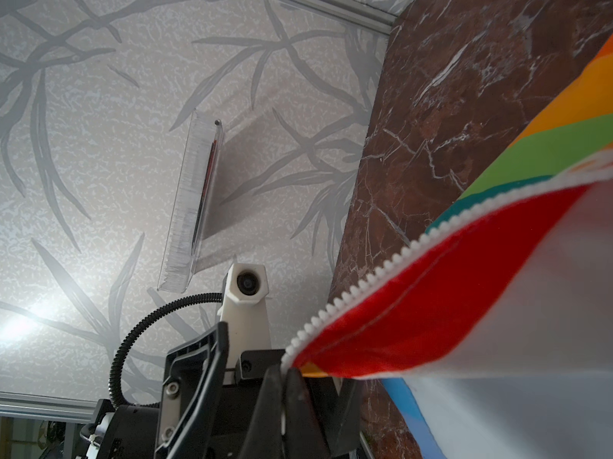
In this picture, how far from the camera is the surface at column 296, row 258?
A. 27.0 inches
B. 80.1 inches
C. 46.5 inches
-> A
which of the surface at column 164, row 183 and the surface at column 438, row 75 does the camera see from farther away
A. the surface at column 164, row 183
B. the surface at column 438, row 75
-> A
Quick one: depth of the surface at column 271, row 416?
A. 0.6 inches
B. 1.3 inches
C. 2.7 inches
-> C
